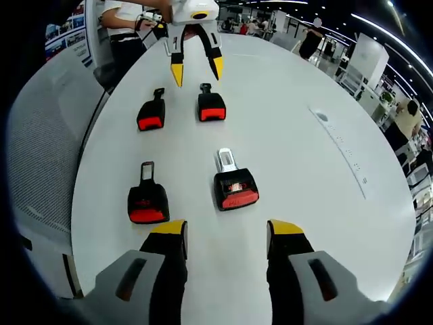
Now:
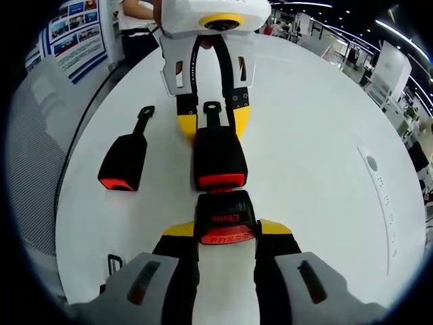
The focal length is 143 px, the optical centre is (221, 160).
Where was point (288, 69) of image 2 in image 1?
[257, 62]
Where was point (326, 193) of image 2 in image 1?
[281, 126]
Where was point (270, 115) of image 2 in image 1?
[241, 89]
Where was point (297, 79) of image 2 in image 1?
[263, 69]
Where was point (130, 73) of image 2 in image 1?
[131, 70]
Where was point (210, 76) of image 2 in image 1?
[199, 70]
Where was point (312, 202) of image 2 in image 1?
[271, 129]
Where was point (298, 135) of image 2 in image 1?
[260, 99]
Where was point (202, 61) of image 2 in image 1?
[191, 59]
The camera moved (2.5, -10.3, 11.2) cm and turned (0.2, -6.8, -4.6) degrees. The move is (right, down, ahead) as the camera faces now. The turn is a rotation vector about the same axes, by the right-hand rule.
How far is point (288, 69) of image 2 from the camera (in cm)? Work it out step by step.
In image 1: (257, 62)
Lens distortion: too large to triangulate
Estimated depth ≈ 34.5 cm
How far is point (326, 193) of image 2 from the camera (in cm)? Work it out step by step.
In image 1: (281, 126)
Lens distortion: too large to triangulate
Estimated depth ≈ 14.9 cm
